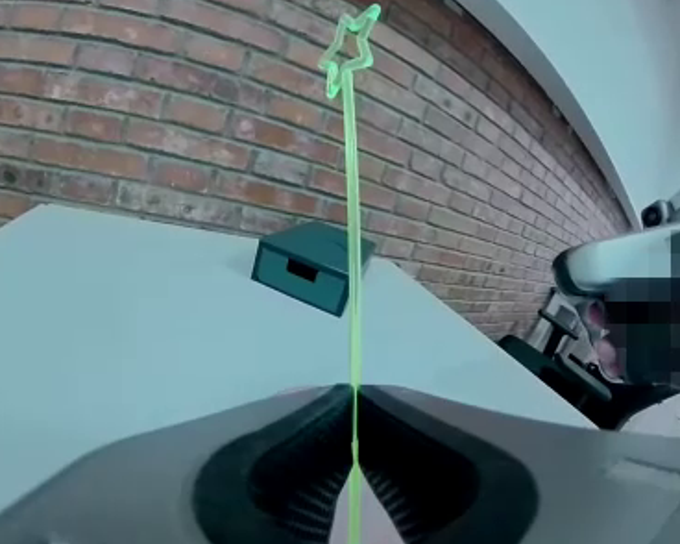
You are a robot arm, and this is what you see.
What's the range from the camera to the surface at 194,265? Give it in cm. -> Roughly 39.9 centimeters.
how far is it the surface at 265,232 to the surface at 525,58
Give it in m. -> Estimated: 0.834 meters.
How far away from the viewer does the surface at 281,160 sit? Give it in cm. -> It's roughly 53.0 centimeters from the lens.
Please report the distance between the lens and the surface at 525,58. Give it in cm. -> 55.1 centimeters or so.
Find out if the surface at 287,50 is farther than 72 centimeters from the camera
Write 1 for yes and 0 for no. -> 0
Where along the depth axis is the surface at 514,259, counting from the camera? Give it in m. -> 1.049 meters.
